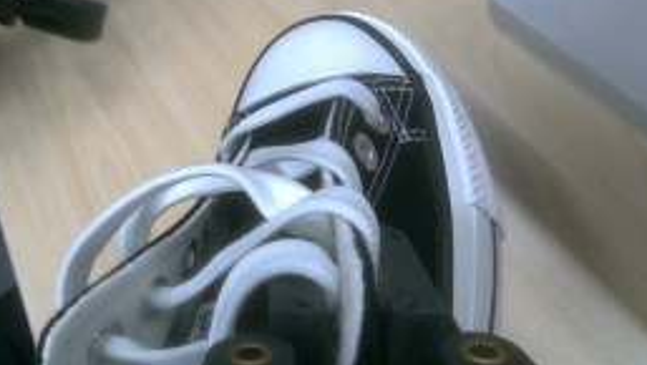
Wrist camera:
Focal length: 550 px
Can you tell how far the surface at x=550, y=76 is from the camera in inches? Round it.

10

Is the surface at x=534, y=290 in excess of 4 inches from the lens? True or false?

true

Which is closer: the surface at x=280, y=273, the surface at x=512, y=325?

surface at x=280, y=273

Does the camera see the surface at x=590, y=101 at a greater distance than the surface at x=597, y=258? True or false?

true

Please report the distance between the lens and the surface at x=436, y=54. I need it in inches. Round it.

11

